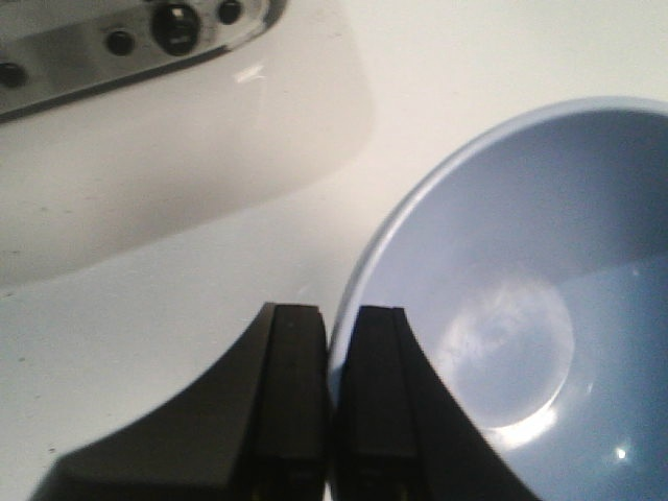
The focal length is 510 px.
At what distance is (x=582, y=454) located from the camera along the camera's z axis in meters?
0.159

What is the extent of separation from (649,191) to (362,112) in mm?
212

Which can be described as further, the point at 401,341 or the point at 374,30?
the point at 374,30

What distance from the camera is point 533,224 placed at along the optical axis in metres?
0.153

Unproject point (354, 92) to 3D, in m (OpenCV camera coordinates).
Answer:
(0.013, -0.089, 0.338)

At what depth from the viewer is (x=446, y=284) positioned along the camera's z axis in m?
0.154

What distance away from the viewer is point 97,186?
0.305 metres

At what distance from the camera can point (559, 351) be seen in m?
0.165

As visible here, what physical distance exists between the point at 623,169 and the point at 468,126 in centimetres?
20.6

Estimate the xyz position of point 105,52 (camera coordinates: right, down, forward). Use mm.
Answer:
(-122, -93, 275)

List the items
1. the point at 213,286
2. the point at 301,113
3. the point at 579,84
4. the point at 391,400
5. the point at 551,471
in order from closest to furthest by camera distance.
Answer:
the point at 391,400, the point at 551,471, the point at 213,286, the point at 301,113, the point at 579,84

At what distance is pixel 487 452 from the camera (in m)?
0.073

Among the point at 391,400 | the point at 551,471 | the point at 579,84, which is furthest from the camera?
the point at 579,84

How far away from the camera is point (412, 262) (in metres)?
0.144

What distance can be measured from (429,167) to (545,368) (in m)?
0.190

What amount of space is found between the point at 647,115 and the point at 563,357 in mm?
78

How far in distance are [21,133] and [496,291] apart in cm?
28.7

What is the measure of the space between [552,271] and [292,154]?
0.646 feet

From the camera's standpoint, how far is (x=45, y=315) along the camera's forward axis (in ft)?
0.944

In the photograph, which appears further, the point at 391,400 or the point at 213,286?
the point at 213,286

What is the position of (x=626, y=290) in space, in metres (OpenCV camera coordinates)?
(0.091, 0.020, 0.162)

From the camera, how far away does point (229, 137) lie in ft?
1.051

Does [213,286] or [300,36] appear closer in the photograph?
[213,286]
